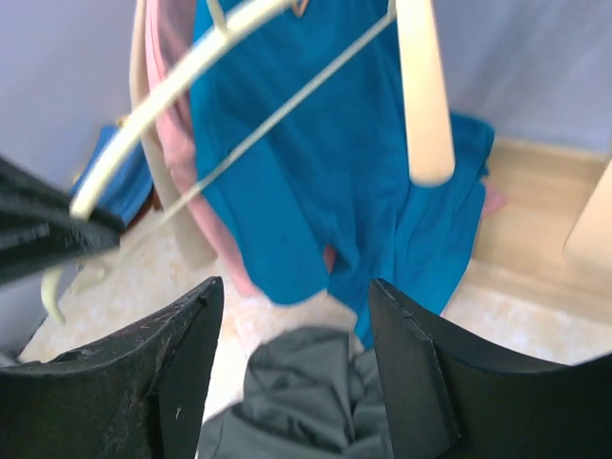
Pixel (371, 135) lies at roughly 50 cm from the camera.
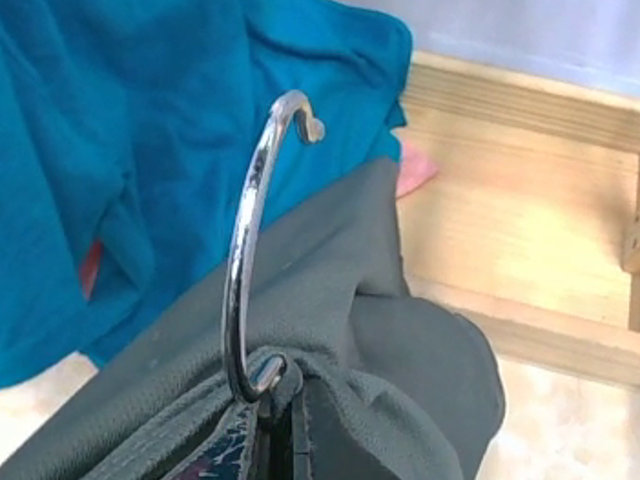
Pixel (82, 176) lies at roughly 34 cm from the camera.
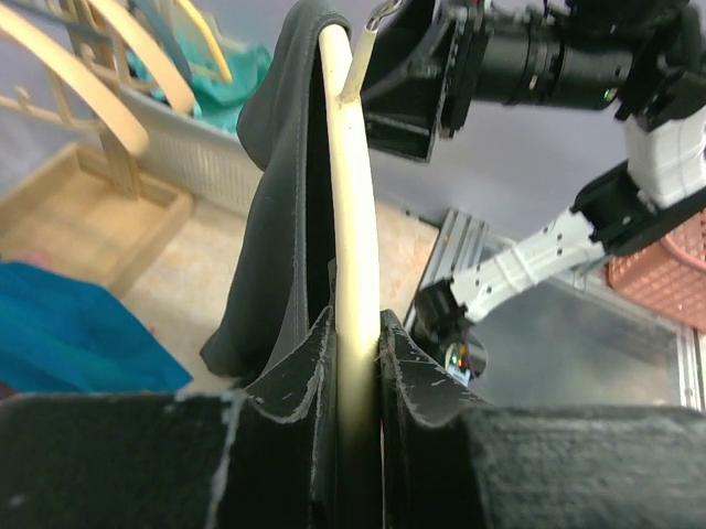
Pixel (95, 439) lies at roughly 3 cm from the camera.
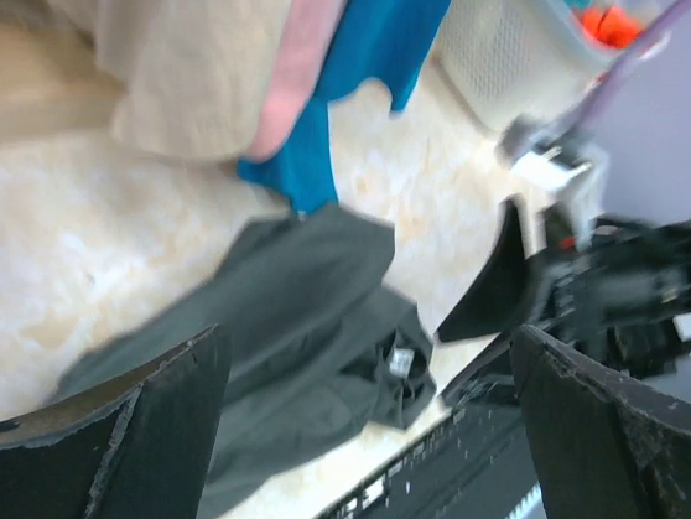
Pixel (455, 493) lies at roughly 48 cm from the camera.
